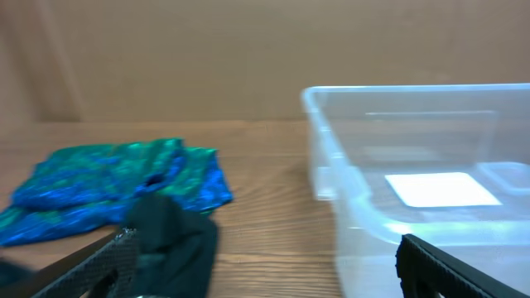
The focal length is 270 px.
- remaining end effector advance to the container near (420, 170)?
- 29.6 cm
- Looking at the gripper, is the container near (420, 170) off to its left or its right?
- Right
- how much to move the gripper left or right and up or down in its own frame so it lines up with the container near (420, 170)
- Right 24.3 cm, down 14.3 cm
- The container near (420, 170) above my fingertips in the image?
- Yes
